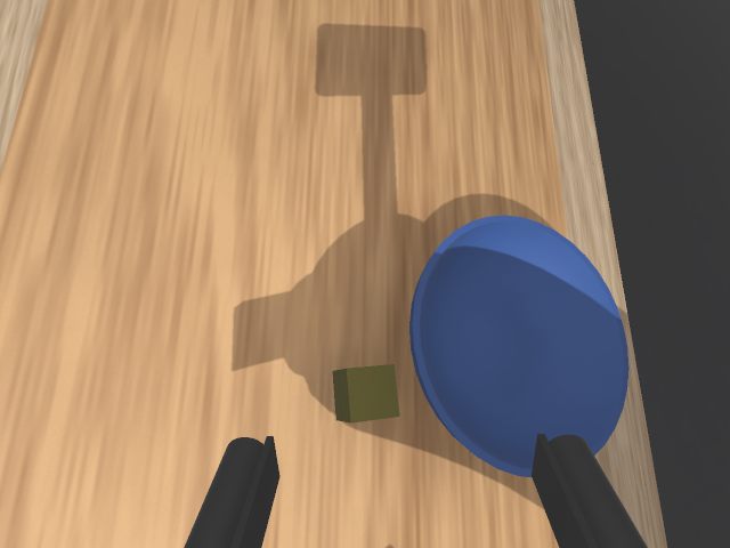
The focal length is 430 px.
> Is the bowl seen at column 517, row 341 more in the foreground than the block seen at column 365, row 393?
[1] No
[2] Yes
[1] No
> Is point column 290, row 282 more in the foreground than point column 676, row 153?
[1] Yes
[2] No
[1] Yes
> Is point column 715, row 96 more in the foreground than point column 486, row 411?
[1] Yes
[2] No
[2] No
> Tell me how far it is between point column 676, row 153 and the bowl seen at column 517, row 341.
[1] 272 centimetres
[2] 161 centimetres
[2] 161 centimetres
> Point column 566, row 421 is how far from the camera?
[1] 19 centimetres
[2] 11 centimetres
[1] 19 centimetres
> Can you measure point column 492, row 238 to the block seen at column 365, row 393?
[1] 32 centimetres
[2] 17 centimetres
[3] 9 centimetres
[3] 9 centimetres
